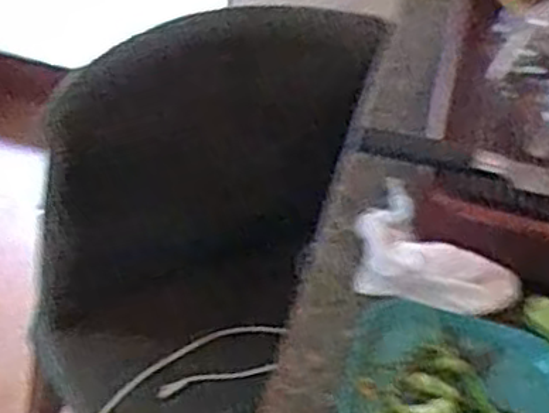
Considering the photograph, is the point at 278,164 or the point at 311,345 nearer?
the point at 311,345

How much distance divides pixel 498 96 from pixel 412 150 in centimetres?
13.6

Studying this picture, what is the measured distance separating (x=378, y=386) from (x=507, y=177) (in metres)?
0.209

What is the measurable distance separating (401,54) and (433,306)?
0.422 metres

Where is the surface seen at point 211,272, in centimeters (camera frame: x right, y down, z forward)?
(-7.9, 8.3, 107.1)

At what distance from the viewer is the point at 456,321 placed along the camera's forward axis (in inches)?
24.93

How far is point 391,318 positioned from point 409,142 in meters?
0.156

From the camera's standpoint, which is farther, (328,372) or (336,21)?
(336,21)

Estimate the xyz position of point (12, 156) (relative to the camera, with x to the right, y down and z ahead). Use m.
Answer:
(-0.539, -0.103, 1.741)

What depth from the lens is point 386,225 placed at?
0.701 meters

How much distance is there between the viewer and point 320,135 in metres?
1.043

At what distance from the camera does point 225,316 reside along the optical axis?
41.68 inches

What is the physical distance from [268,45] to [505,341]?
20.69 inches

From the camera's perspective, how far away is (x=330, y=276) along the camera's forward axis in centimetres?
66.7

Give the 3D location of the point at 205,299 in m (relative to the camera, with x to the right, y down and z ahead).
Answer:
(-0.086, 0.116, 1.063)

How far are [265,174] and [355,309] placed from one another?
0.450 m

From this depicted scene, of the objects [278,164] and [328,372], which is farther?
[278,164]

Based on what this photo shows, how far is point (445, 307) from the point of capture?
64.4 centimetres

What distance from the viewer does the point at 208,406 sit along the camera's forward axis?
0.928 m

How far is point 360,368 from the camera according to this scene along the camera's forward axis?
23.36 inches

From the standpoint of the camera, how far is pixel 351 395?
1.882 feet
